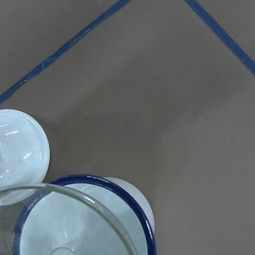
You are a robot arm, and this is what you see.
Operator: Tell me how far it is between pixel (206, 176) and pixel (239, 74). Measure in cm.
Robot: Approx. 11.3 centimeters
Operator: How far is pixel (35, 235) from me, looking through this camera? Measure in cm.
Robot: Approx. 20.4 centimeters
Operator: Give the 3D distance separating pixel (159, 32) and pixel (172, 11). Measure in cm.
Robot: Approx. 2.8 centimeters
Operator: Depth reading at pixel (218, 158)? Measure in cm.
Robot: Approx. 29.8 centimeters
